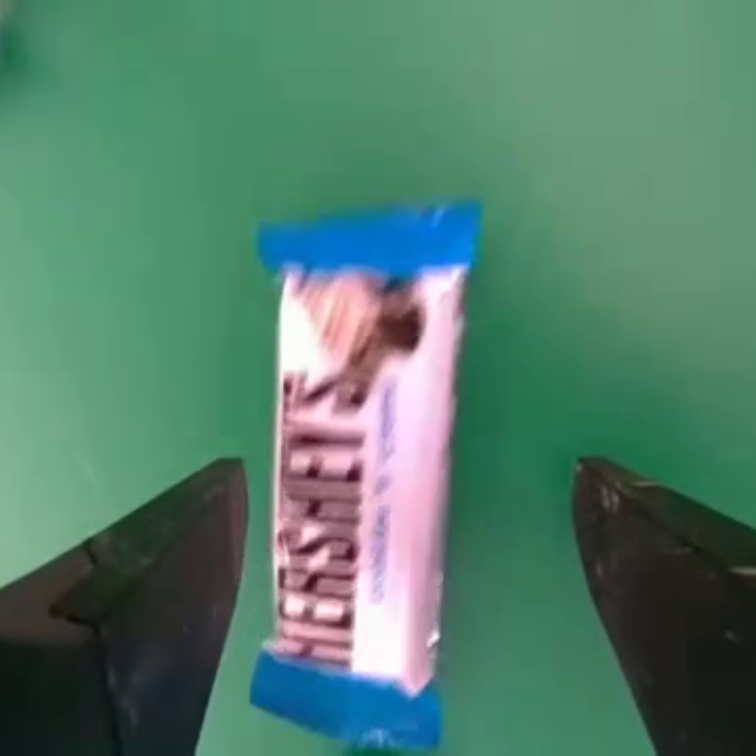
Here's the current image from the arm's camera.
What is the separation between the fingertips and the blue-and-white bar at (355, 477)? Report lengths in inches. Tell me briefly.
The straight-line distance between the gripper tips and the blue-and-white bar at (355, 477) is 0.4in.
